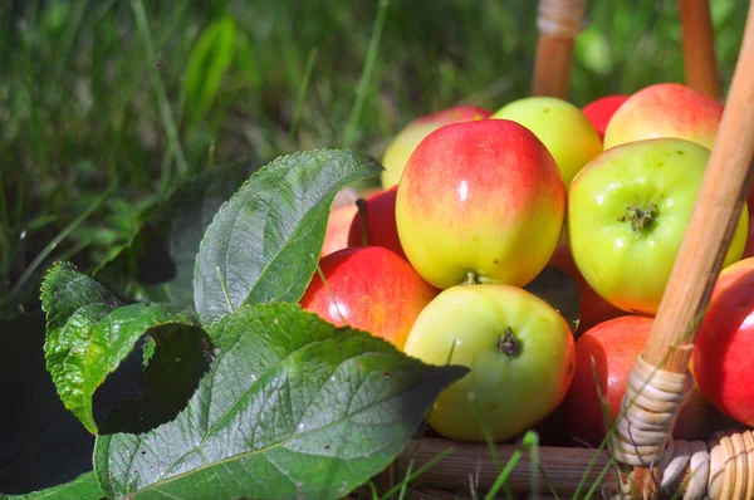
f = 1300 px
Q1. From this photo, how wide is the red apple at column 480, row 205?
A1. Around 0.062 meters, I'd say.

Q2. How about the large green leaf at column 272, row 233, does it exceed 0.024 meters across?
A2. yep

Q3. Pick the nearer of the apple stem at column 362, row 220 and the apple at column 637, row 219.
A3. The apple, I think.

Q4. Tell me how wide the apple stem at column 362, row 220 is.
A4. My estimate is 0.003 meters.

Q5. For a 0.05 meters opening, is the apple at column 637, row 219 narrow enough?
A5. nope

